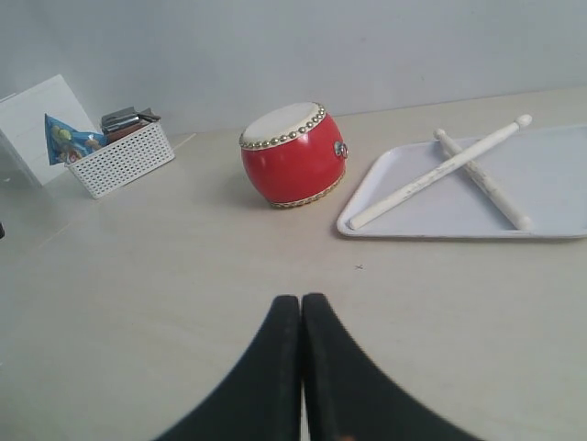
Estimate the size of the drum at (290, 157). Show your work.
Real size ≈ 13.4 cm
Endpoints: (249, 178), (339, 133)
Size in the image = √((339 − 249)² + (178 − 133)²) = 101 px
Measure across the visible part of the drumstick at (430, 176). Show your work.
Real size ≈ 23.1 cm
Endpoints: (350, 225), (531, 117)
Size in the image = √((531 − 350)² + (225 − 117)²) = 211 px
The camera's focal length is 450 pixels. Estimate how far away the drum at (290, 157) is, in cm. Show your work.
Distance = focal length × real size ÷ size in the image = 450 × 13.4 ÷ 101 = 59.7 cm
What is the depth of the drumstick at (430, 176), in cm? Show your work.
Distance = focal length × real size ÷ size in the image = 450 × 23.1 ÷ 211 = 49.3 cm
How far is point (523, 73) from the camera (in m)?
0.637
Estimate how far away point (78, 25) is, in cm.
117.0
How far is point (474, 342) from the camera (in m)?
0.338
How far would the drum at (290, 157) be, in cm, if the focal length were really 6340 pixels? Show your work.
Distance = focal length × real size ÷ size in the image = 6340 × 13.4 ÷ 101 = 841.1 cm
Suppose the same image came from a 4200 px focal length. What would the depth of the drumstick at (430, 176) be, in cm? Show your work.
Distance = focal length × real size ÷ size in the image = 4200 × 23.1 ÷ 211 = 459.8 cm
